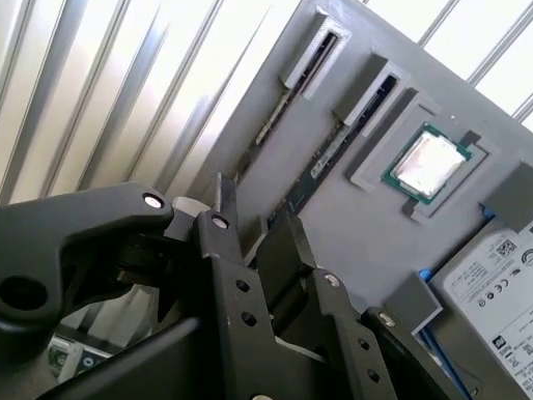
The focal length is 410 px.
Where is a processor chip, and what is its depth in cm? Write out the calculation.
Location: (430, 160)
Opposite edges: (406, 192), (448, 139)
Apparent span = √((448 - 406)² + (192 - 139)²) = 68 px
Real span ≈ 3.5 cm
Distance from the camera = focal length × real span / apparent span = 410 × 3.5 / 68 = 21.1 cm
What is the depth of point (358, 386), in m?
0.078
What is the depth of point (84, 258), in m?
0.091
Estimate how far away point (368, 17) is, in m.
0.200
